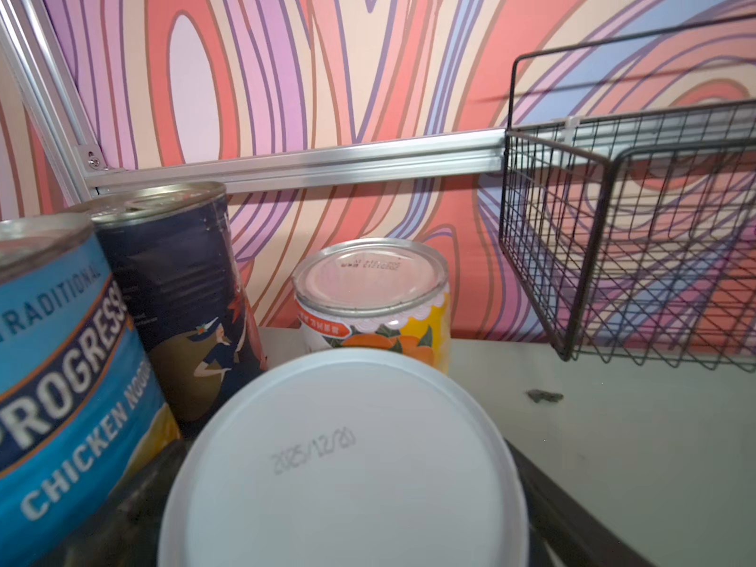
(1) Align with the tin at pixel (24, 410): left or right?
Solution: Looks like left.
